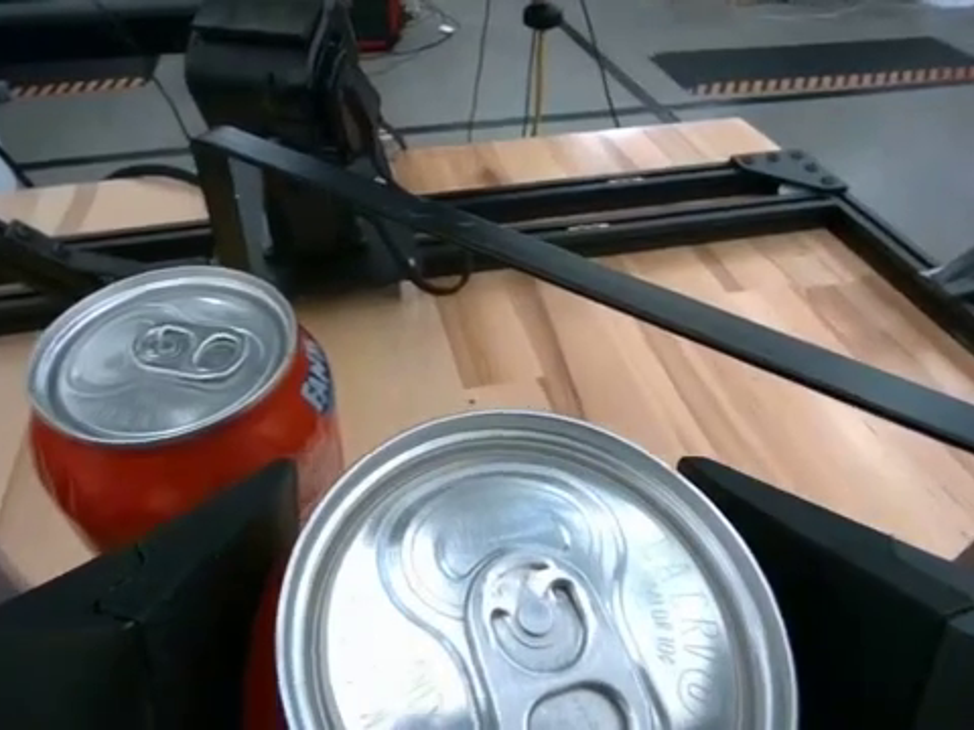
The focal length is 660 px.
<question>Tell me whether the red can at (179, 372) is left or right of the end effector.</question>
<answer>left</answer>
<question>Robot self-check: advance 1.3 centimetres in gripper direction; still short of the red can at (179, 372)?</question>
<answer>yes</answer>
